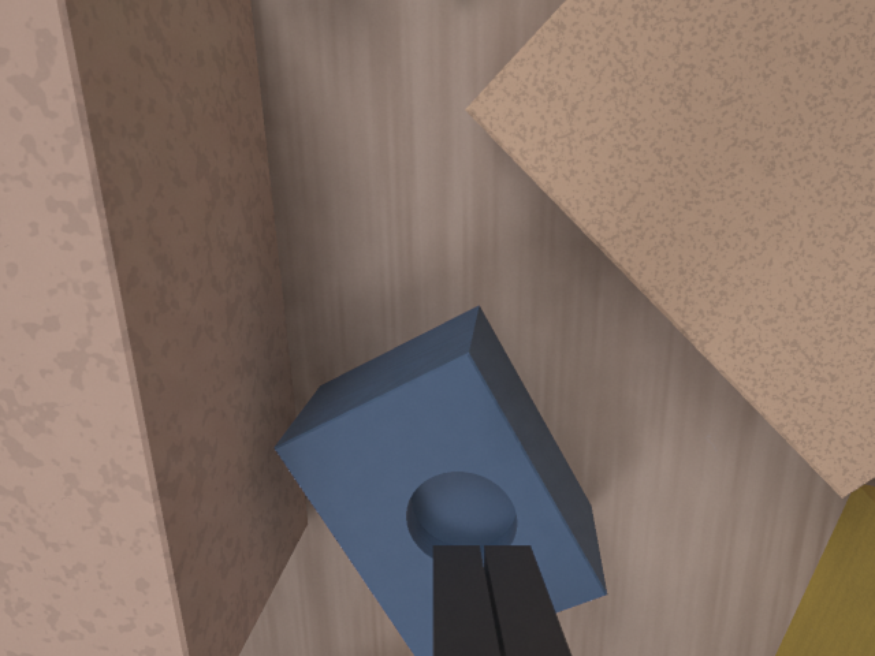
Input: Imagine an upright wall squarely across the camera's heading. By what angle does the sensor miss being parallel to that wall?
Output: 71 deg
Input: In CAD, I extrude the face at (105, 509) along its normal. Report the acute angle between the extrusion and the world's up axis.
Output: 0 deg
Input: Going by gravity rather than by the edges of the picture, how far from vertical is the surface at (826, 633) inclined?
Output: 0 deg
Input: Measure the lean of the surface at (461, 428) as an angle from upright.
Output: 90 deg
